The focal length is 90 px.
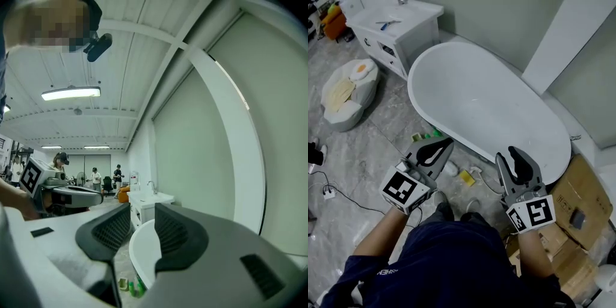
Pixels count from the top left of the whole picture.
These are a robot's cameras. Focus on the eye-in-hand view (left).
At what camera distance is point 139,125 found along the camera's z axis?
2.808m

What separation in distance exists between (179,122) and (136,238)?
1478 mm

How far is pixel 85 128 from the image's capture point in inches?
101.16

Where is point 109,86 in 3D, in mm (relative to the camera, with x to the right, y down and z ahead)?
(-827, -1330, 1410)

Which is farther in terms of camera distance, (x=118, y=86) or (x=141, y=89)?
(x=141, y=89)

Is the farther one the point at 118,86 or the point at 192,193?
the point at 118,86

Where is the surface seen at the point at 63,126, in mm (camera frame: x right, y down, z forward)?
(-2927, -941, 2114)

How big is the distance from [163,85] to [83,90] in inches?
52.18

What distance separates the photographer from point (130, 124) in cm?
289.9

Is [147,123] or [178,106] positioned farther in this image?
[147,123]

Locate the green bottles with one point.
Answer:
[132, 289]

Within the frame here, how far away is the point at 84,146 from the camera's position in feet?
10.691

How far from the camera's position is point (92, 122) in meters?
2.381

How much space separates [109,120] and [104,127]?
48.7cm

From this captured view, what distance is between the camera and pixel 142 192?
70.18 inches

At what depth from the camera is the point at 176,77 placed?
3.810 ft

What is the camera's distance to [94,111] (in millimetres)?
1836

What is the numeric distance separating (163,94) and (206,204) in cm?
178.5
